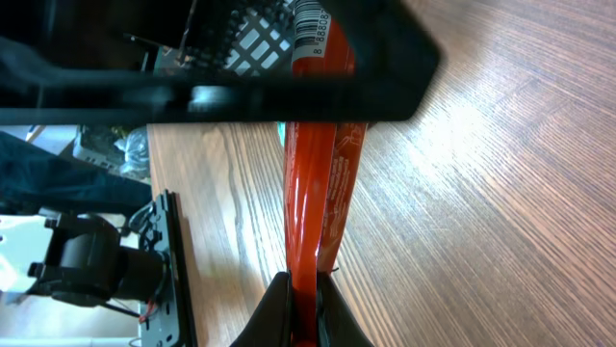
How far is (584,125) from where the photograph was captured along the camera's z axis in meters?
0.24

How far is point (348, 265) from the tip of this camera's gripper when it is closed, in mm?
220

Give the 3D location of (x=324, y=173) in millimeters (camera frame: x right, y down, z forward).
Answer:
(5, 0, 83)

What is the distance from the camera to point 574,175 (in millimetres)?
233

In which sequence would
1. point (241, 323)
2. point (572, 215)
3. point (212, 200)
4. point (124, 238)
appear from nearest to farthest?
point (572, 215) < point (241, 323) < point (212, 200) < point (124, 238)

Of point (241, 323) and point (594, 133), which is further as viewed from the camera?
point (241, 323)

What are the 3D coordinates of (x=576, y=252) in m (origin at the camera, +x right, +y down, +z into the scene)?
(0.189, 0.055, 0.215)

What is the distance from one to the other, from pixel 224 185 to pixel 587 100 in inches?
16.19

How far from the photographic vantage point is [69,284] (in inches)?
11.85

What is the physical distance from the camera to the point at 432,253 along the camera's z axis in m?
0.27

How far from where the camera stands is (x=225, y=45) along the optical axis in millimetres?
140

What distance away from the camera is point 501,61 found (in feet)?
0.98

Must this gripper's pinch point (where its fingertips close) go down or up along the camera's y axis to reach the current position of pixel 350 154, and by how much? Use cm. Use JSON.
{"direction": "up", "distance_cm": 4.0}

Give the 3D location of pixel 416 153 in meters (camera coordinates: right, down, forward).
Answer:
(0.111, -0.019, 0.311)

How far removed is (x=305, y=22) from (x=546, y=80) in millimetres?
281

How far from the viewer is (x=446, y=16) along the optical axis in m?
0.36

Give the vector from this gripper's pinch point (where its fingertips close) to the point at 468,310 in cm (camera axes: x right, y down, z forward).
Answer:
(12.5, 7.0, 14.1)

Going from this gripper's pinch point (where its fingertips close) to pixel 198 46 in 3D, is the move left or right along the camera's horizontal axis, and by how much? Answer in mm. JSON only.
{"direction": "left", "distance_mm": 47}

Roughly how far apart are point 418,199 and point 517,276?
9.6cm

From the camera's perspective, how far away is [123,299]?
1.209 ft

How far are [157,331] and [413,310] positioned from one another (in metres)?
0.31

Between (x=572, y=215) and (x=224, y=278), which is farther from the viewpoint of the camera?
(x=224, y=278)

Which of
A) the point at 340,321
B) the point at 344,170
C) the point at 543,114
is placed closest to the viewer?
the point at 340,321

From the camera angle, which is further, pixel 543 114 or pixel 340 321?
pixel 543 114

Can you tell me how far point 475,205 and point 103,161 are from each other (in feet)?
8.09

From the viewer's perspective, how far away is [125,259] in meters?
0.37

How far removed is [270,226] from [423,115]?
0.21 m
